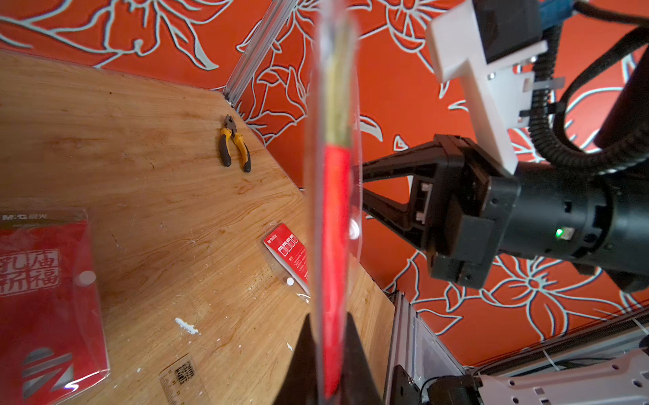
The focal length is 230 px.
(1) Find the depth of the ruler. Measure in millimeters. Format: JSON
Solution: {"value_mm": 223}
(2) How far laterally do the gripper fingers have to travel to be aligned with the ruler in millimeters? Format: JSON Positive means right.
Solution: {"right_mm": -145}
